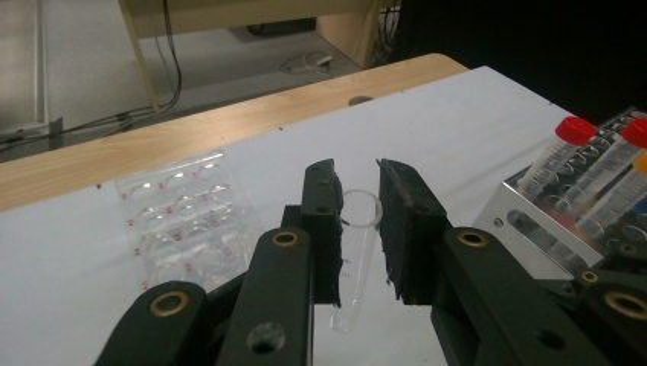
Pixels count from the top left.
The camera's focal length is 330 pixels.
Checking the point at 356,52 against the point at 275,34, the farther from the camera turns out to be the point at 275,34.
In this image, the depth of the point at 237,48 is roughly 2030 mm.
By my estimate, the point at 336,89 is 517 mm from the camera.
The point at 80,168 appears at a camera distance of 361 mm.
In the real scene, the point at 275,34 and the point at 80,168 are separated by 2095 mm, point to point.
The distance between the lens and the point at 414,133 is 420 mm.
The distance from the point at 391,302 to the point at 414,133 is 231 mm.
The point at 391,302 appears at a camera distance of 263 mm.
